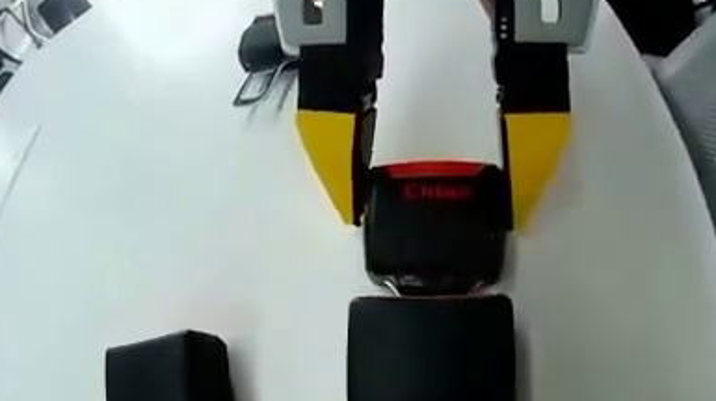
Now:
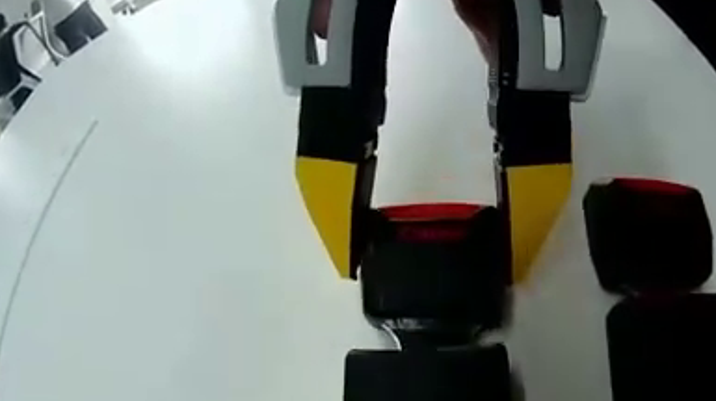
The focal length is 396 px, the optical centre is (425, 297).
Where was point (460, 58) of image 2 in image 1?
hidden
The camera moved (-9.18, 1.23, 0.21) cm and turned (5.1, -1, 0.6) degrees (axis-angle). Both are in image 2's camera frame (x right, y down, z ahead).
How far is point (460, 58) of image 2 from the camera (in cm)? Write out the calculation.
Same point in image 1: hidden, so can't triangulate
Estimated depth ≈ 21.0 cm
